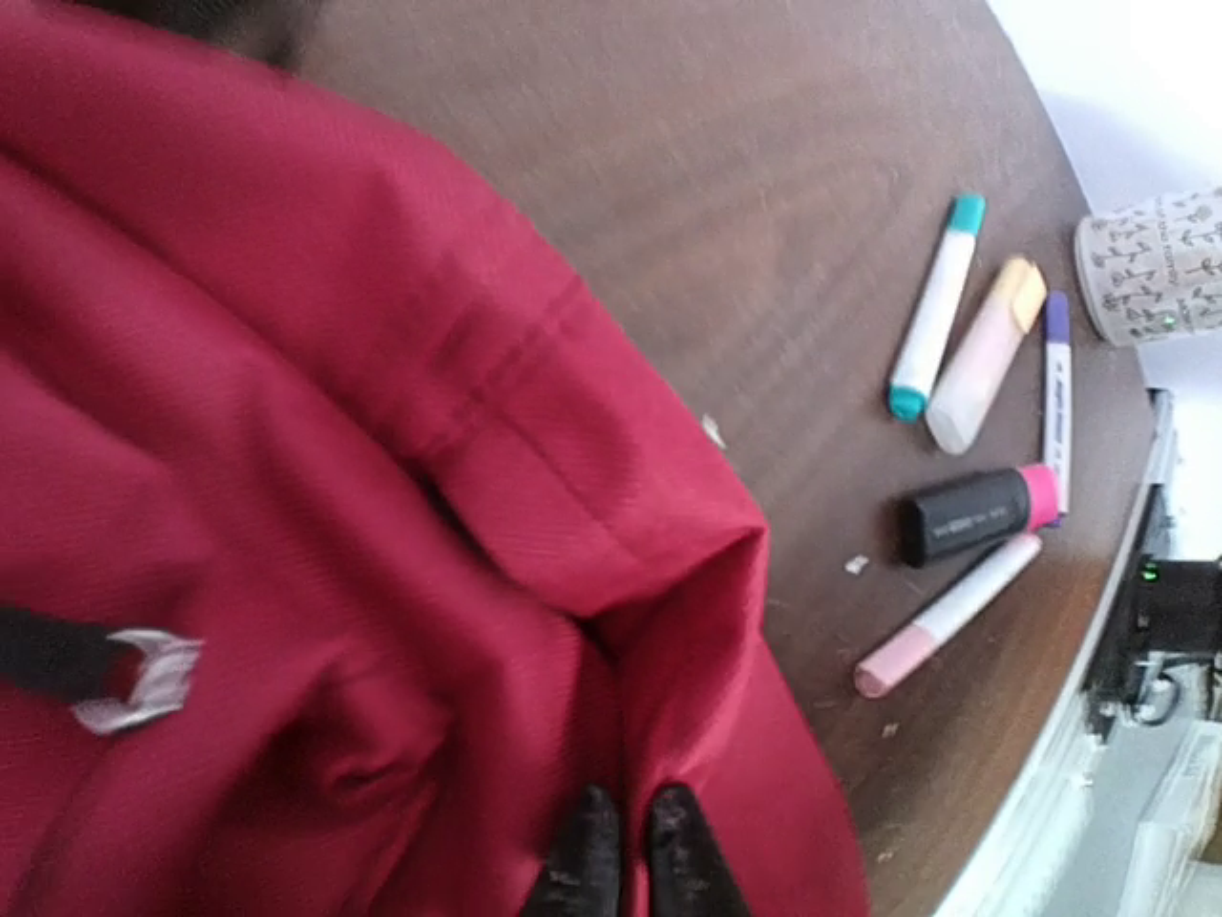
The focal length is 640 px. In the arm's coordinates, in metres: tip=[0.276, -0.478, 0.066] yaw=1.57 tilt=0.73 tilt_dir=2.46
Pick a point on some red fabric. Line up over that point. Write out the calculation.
Red fabric: at (329, 430)
Where the gripper would land: (627, 807)
Offset right in the picture ≈ -0.045 m
Offset up in the picture ≈ 0.060 m
Picture right, in the arm's axes = (cos(yaw), sin(yaw)) = (cos(1.57), sin(1.57)) = (0.001, 1.000)
Picture up, in the arm's axes = (-sin(yaw), cos(yaw)) = (-1.000, 0.001)
Move = offset right × picture right + offset up × picture up = -0.045 × (0.001, 1.000) + 0.060 × (-1.000, 0.001) = (-0.060, -0.045) m
New position = tip + move = (0.276, -0.478) + (-0.060, -0.045) = (0.216, -0.523) m
Length of the move = √((-0.060)² + (-0.045)²) = 0.075 m
Lined up before moving (within 0.02 m)? 0.075 ≥ 0.02, so no
